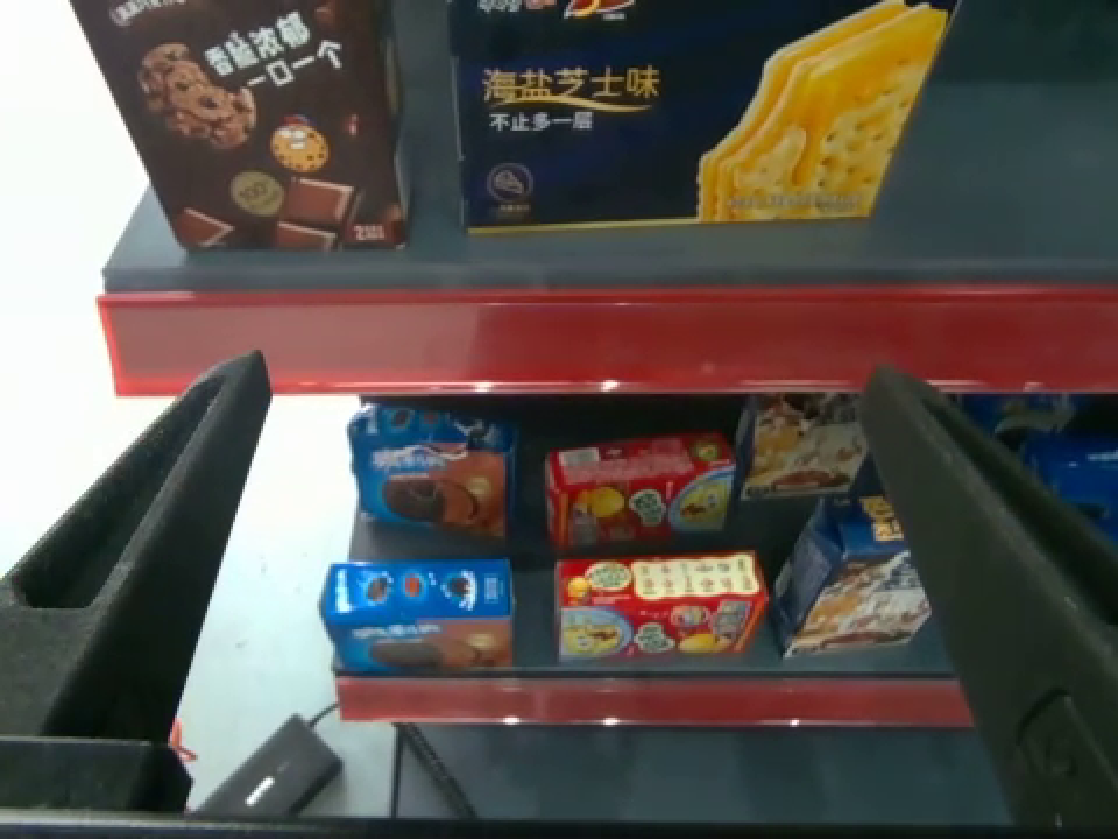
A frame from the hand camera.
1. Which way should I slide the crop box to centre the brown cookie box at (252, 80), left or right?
Left
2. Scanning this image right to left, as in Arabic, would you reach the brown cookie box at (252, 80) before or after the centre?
After
